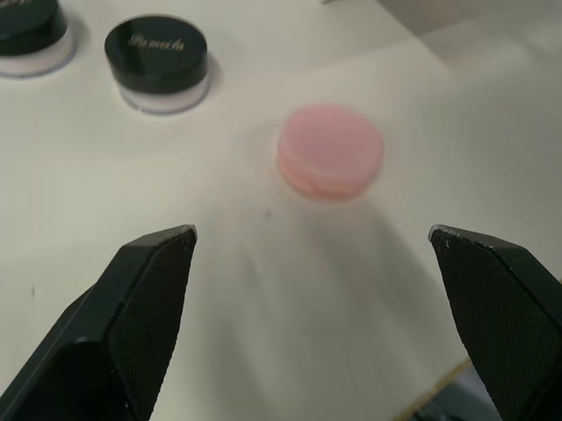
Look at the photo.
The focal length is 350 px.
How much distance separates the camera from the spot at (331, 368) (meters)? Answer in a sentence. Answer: The z-distance from the camera to the spot at (331, 368) is 0.131 m.
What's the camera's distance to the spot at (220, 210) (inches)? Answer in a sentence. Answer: From the viewpoint of this photo, the spot at (220, 210) is 6.3 in away.
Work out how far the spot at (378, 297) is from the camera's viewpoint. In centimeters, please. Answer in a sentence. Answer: In this image, the depth of the spot at (378, 297) is roughly 14.7 cm.
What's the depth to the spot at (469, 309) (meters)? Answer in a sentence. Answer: In camera coordinates, the spot at (469, 309) has a depth of 0.079 m.
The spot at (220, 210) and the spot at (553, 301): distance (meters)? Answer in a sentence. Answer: Going straight from the spot at (220, 210) to the spot at (553, 301) covers 0.126 m.
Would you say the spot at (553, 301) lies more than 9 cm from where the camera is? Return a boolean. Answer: false
